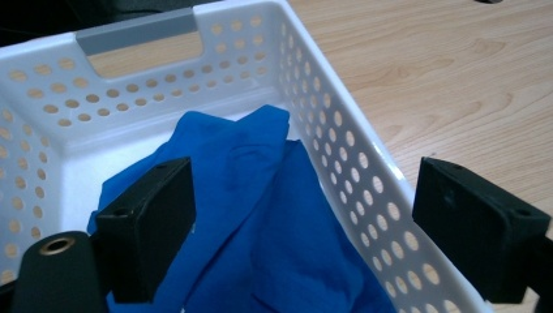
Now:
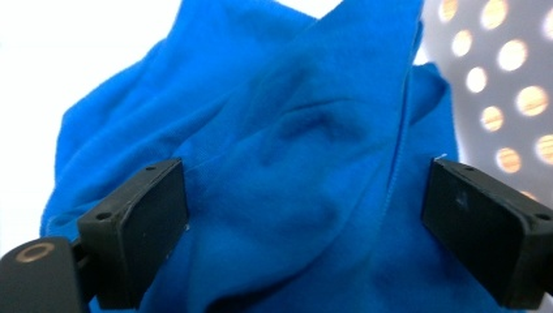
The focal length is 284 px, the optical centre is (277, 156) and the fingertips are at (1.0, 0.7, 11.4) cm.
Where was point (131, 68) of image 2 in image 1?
[148, 157]
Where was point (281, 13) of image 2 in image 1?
[224, 122]
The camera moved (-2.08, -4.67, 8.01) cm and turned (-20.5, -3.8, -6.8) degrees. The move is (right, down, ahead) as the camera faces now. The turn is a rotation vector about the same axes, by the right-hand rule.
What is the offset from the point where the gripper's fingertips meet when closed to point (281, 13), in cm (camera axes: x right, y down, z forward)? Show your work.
Match in image 1: (224, 122)
Lens distortion: small
With the camera's turn undone = (224, 122) rotated by (20.5, 3.8, 6.8) degrees = (250, 5)
Shift in x = 250 - 281 = -31 px
Pixels from centre = 250 - 277 = -27 px
Depth = (focal length × move right - pixels from centre × move ahead) / shift = (284 × (-2.08) - (-27) × 8.01) / (-31) = (-590.72 - (-216.27)) / (-31) = -374.45 / (-31) = 12.1 cm
Right of the camera = (x - centre x) × depth / focal length = (281 - 277) × 12.1 / 284 = 0.2 cm
Down from the camera = (y - centre y) × depth / focal length = (13 - 156) × 12.1 / 284 = -6.1 cm
Offset = (right, down, depth) - fingertips = (0.2, -6.1, 12.1) - (1.0, 0.7, 11.4) = (-0.8, -6.8, 0.7) cm
Would the fingertips close on that exact spot? no
